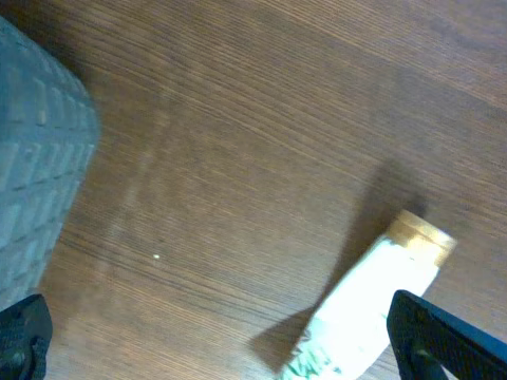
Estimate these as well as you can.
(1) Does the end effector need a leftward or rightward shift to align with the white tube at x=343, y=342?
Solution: right
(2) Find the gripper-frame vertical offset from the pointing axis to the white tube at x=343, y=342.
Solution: 17.3 cm down
